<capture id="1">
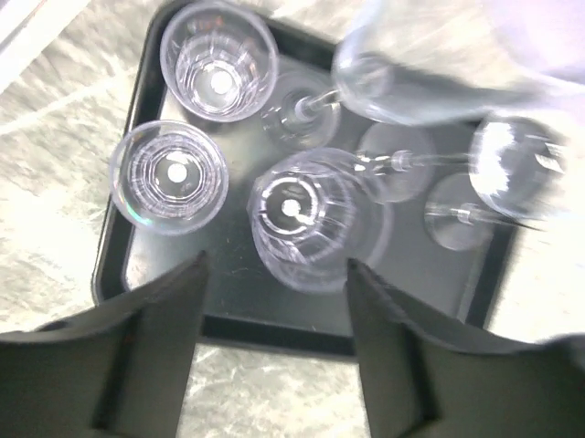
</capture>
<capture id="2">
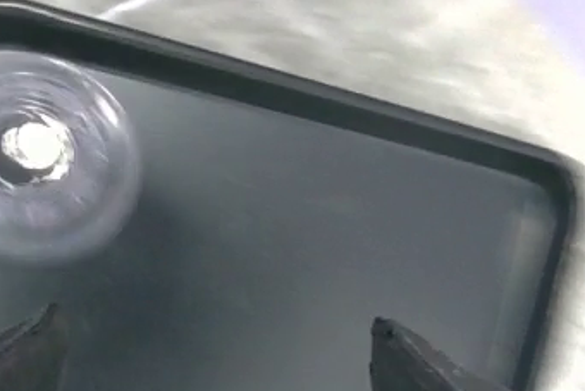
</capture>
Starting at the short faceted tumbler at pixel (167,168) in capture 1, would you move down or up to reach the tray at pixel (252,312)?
down

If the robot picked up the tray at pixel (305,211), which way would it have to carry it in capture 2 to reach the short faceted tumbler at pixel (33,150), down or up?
up

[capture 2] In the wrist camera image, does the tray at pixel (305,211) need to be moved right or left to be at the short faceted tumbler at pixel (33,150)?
left

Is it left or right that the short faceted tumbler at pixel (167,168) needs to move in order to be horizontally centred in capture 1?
right

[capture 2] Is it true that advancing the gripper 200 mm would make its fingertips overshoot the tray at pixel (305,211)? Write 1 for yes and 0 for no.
1

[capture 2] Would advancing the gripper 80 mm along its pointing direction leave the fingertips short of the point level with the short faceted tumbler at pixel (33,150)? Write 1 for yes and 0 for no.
1

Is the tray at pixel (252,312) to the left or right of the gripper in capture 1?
left

